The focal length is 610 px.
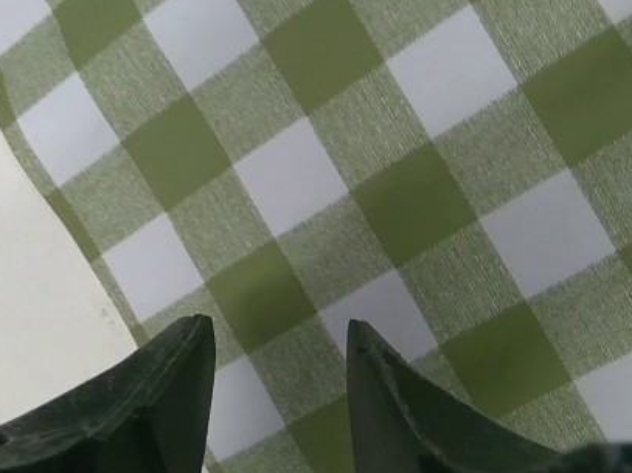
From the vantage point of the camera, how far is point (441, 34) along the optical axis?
159 millimetres

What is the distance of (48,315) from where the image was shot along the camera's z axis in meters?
0.192

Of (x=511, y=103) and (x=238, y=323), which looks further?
(x=238, y=323)

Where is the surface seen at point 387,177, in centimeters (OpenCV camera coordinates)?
(1.9, -1.6, 16.5)

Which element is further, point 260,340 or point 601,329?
point 260,340

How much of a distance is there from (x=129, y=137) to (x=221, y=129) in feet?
0.096

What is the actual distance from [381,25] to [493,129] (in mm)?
40

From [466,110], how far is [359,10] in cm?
3.9

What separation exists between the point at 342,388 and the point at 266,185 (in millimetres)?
61

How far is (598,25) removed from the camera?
151 mm

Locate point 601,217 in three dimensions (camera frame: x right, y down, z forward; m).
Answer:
(0.071, -0.005, 0.154)

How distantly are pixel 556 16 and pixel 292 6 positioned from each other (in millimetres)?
67

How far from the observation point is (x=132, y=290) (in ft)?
0.606

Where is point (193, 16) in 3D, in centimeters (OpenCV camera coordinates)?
(-3.5, -6.2, 17.4)

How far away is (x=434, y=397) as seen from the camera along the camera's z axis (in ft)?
0.307

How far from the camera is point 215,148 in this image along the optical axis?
0.578 ft

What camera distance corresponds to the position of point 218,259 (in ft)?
0.583

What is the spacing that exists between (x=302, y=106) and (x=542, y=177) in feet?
0.216

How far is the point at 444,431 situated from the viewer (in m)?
0.079

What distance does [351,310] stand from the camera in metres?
0.170
